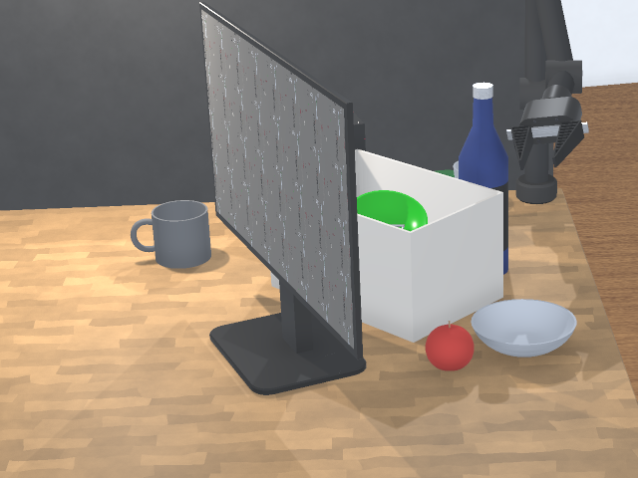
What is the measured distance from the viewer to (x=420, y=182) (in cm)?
248.2

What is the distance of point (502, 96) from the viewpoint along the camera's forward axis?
9.775 feet

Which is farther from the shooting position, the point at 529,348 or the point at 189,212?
the point at 189,212

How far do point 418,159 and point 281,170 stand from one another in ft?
2.997

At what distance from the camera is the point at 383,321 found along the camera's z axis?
2.341 metres

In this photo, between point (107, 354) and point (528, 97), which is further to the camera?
point (528, 97)

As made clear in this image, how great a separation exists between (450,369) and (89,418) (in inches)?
19.36

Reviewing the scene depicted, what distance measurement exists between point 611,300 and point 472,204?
6.390 ft

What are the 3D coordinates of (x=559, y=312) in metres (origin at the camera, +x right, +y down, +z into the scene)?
(0.344, 0.105, 2.303)

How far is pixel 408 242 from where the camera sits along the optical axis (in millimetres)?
2250

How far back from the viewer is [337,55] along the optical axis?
295.2 centimetres

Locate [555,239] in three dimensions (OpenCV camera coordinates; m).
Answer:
(0.385, 0.001, 2.626)

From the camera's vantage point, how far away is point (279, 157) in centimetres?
214.7

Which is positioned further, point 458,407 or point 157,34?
point 157,34

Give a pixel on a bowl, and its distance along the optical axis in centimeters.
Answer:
(523, 327), 231.9 centimeters

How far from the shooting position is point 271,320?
7.789 ft

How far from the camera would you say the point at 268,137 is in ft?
7.133

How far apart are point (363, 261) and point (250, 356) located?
0.711 feet
